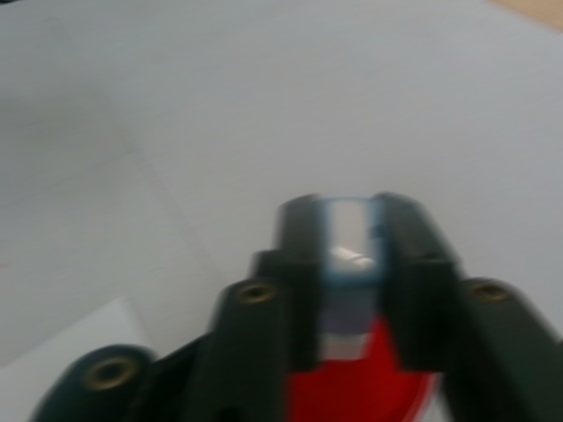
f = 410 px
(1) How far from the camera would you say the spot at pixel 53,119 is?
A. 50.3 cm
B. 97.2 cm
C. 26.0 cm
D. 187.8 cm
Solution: C
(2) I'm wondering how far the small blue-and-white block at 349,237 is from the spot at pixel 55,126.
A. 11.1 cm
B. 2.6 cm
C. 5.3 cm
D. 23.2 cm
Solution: D
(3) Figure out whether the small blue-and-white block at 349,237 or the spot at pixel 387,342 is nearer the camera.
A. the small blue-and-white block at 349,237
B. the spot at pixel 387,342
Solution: A
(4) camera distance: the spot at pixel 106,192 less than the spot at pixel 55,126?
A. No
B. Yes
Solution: B
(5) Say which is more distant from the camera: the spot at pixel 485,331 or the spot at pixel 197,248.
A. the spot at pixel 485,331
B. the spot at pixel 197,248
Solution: B
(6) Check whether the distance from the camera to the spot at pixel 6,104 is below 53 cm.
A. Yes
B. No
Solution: A
